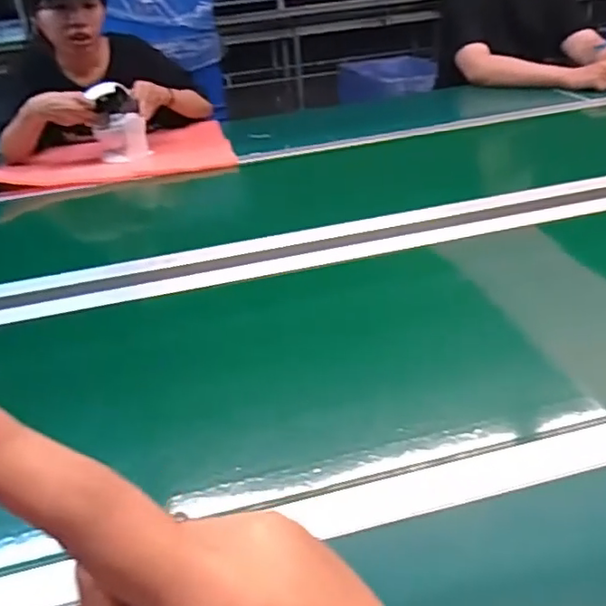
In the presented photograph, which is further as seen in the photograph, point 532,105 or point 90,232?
point 532,105

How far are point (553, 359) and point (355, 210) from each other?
1.164 m

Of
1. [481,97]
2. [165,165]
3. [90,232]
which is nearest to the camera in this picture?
[165,165]

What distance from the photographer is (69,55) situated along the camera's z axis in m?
1.389

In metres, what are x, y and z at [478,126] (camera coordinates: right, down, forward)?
(0.505, -0.508, 1.695)

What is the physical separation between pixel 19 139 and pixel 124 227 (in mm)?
300

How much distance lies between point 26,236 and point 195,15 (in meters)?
1.319

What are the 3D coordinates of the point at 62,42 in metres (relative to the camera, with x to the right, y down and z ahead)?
(-0.552, -0.598, 1.356)

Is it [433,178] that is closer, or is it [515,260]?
[515,260]

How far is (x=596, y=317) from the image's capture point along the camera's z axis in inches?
30.90

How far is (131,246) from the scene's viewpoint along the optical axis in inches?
60.17

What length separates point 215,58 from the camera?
2.333 metres

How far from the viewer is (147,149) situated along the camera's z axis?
1326mm

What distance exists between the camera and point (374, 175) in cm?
184.4

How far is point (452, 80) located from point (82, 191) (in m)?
1.261

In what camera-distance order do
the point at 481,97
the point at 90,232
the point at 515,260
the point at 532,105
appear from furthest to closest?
the point at 481,97 → the point at 532,105 → the point at 90,232 → the point at 515,260

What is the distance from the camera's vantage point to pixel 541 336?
0.815 m

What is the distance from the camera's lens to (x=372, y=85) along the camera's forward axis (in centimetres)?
266.4

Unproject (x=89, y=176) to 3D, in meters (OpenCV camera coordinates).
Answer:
(-0.455, -0.269, 1.260)

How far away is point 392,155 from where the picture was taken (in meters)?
1.814

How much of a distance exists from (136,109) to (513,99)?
1037 millimetres

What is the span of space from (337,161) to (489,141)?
1.476 feet

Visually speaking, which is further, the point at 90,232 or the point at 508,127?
the point at 508,127
